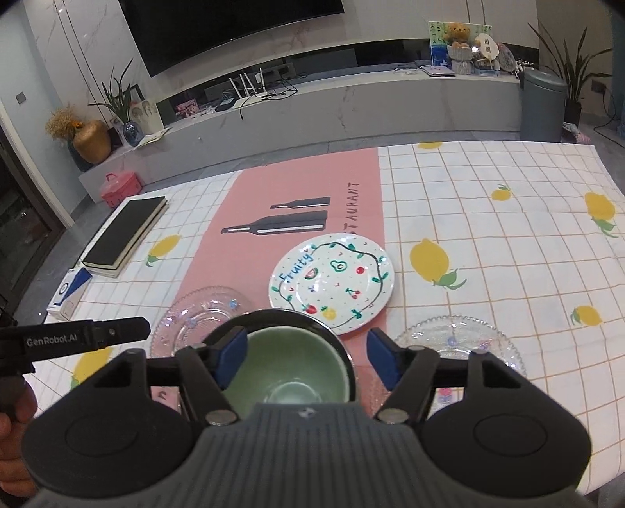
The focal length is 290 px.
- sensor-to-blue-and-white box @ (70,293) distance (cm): 44.8
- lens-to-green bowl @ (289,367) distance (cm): 21.2
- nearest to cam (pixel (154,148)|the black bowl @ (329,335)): black bowl @ (329,335)
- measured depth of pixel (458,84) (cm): 111.9
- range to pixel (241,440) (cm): 4.7
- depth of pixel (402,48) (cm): 126.3
